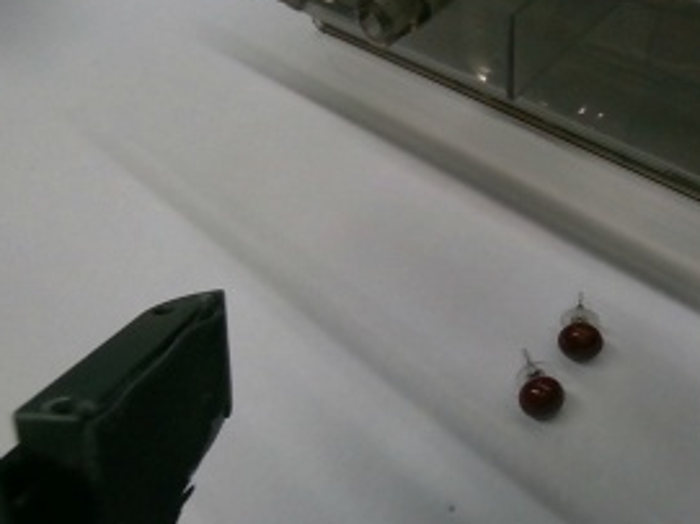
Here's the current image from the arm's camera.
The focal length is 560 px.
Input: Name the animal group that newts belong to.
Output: Amphibians
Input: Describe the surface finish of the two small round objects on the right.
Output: Smooth and glossy
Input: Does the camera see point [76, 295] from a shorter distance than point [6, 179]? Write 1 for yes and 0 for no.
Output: 1
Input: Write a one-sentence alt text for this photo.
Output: Two dark red stud earrings lie on a white surface near a clear-sided box, with a dark gripper finger at the lower left.
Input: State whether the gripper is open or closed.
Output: Only one gripper finger is clearly in view, so I can't tell whether it is open or closed.
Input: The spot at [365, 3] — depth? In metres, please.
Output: About 0.104 metres.
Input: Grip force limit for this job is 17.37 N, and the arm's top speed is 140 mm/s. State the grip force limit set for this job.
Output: 17.37 N
